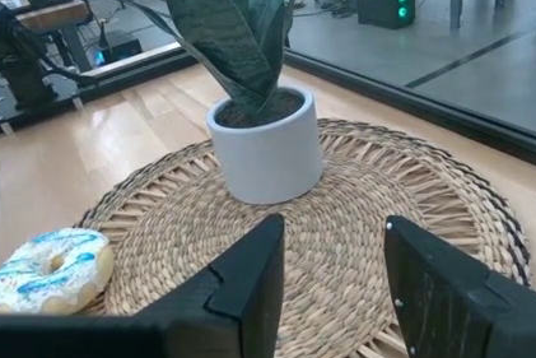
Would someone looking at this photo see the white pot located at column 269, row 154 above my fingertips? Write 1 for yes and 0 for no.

1

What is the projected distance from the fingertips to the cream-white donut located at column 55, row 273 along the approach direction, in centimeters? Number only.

15.4

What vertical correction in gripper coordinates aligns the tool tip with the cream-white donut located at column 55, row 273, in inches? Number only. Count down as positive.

4.6

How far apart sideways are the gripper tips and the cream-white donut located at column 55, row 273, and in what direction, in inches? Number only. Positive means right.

-7.3

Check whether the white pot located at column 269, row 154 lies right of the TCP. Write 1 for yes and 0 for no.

0

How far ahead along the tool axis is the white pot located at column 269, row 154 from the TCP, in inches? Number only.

9.0

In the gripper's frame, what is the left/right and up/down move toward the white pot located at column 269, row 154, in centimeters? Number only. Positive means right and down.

-3.3, 4.9

